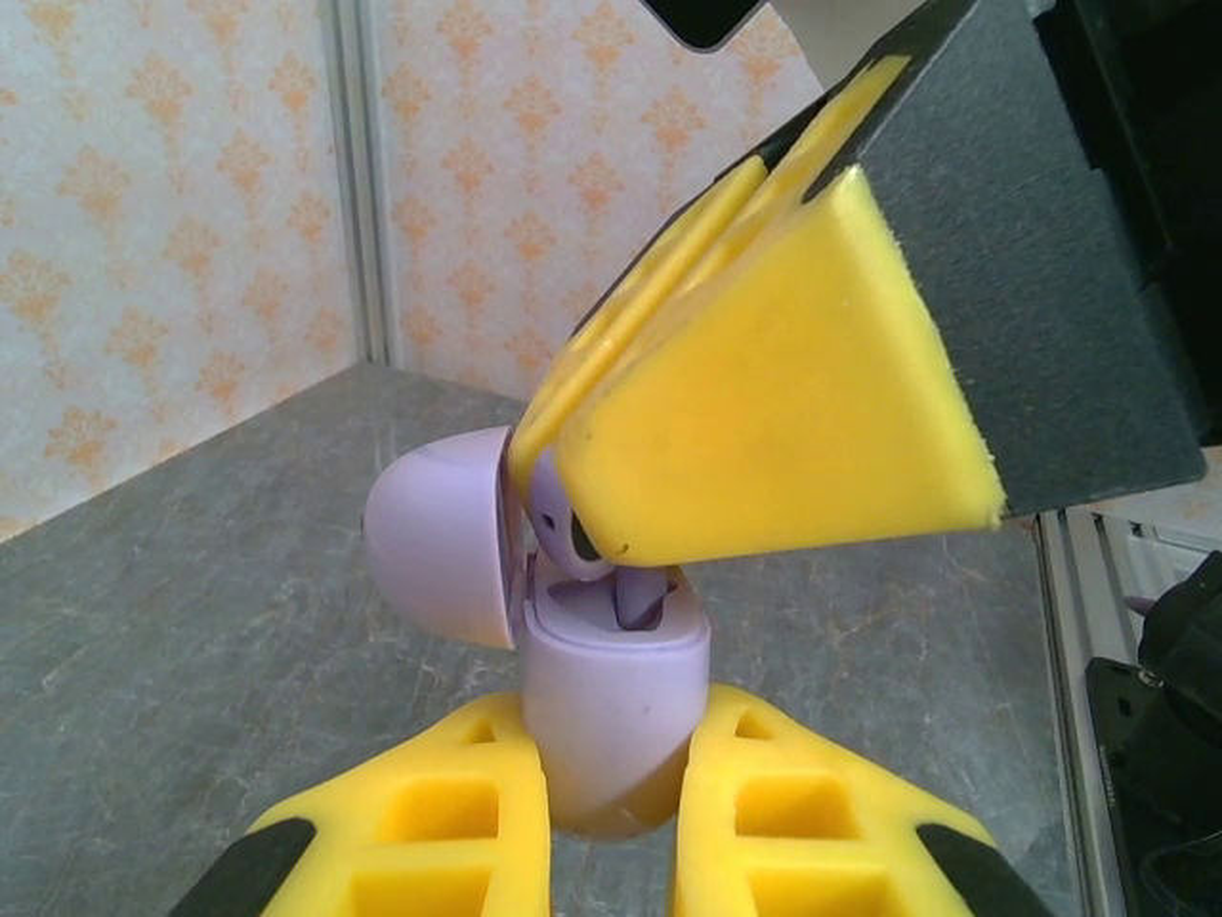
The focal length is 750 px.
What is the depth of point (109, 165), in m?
0.575
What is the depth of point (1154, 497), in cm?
63.6
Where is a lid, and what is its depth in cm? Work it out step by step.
Location: (443, 511)
Edges: (435, 444), (451, 638)
Size in pixels = sqrt((451 - 435)^2 + (638 - 444)^2) = 195 px
Real size ≈ 2.0 cm
Depth = focal length * real size / size in pixels = 750 * 2.0 / 195 = 7.7 cm
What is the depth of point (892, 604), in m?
0.540
